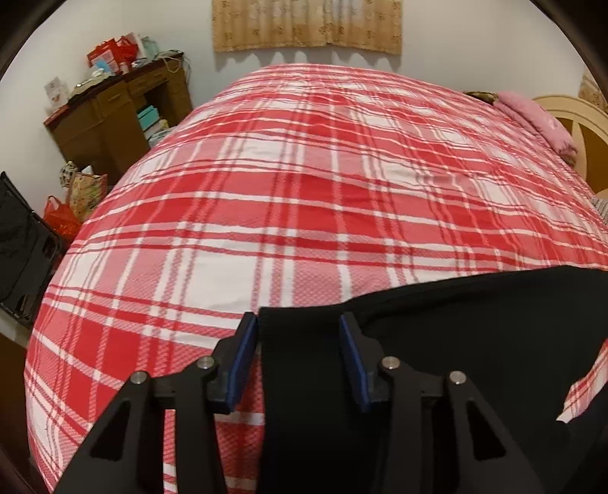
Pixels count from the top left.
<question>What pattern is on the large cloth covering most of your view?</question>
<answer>It has a red and white plaid pattern.</answer>
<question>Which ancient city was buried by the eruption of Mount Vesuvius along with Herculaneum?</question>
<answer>Pompeii</answer>
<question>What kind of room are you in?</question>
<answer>A bedroom</answer>
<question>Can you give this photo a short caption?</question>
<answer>Robot gripper at a black cloth on a bed</answer>
<question>What's the depth to the plaid bedspread at (304, 190)? Give it in inches.</question>
<answer>approximately 7.9 inches</answer>
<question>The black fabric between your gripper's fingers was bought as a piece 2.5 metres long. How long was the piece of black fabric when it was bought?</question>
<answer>It was 2.5 metres long when it was bought.</answer>
